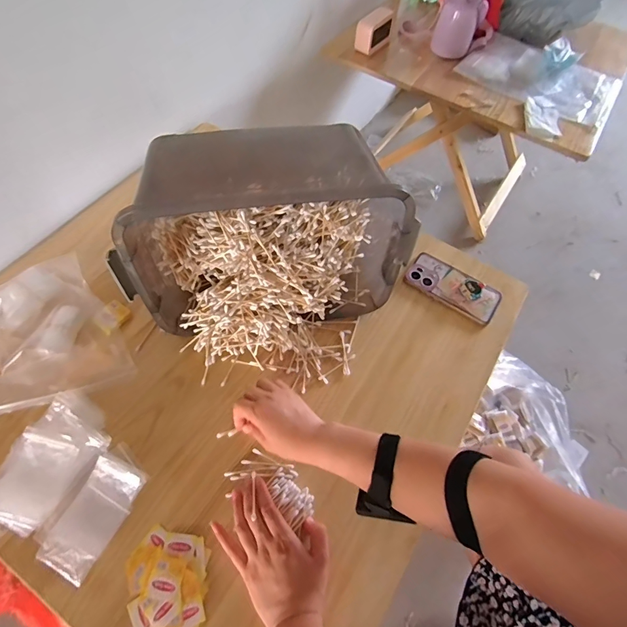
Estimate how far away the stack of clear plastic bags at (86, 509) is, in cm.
48.6
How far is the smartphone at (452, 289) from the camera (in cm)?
68.0
